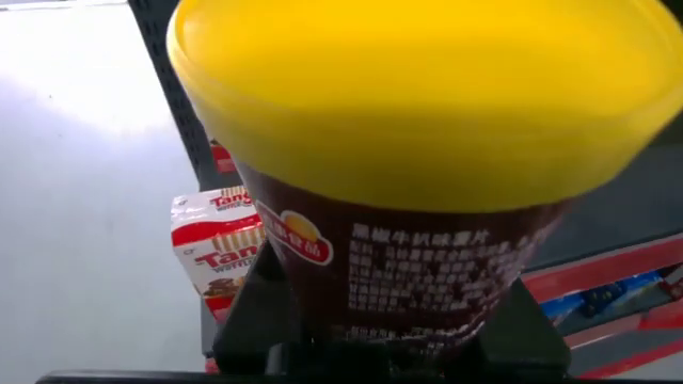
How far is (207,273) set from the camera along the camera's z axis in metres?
0.309

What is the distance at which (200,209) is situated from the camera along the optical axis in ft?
0.932

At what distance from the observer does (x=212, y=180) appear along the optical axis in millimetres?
492

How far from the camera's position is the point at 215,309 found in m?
0.353

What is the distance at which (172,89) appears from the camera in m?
0.444

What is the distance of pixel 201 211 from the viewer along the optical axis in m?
0.282
